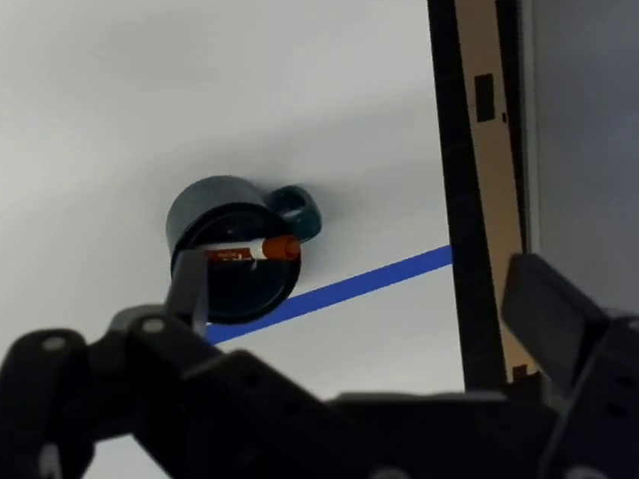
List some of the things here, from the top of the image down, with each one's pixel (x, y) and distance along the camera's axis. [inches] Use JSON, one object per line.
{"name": "dark teal mug", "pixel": [221, 209], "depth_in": 16.1}
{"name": "orange marker", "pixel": [281, 247], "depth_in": 16.3}

